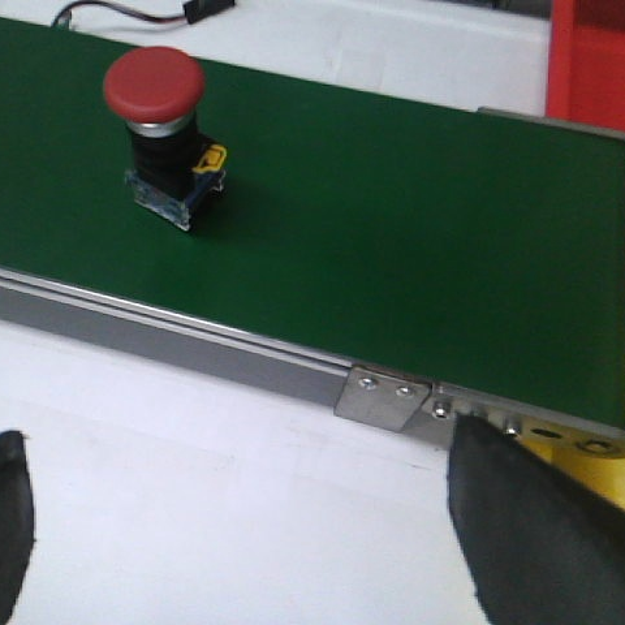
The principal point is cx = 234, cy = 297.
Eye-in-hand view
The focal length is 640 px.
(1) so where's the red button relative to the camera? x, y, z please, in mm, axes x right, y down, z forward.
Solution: (-29, -76, 230)
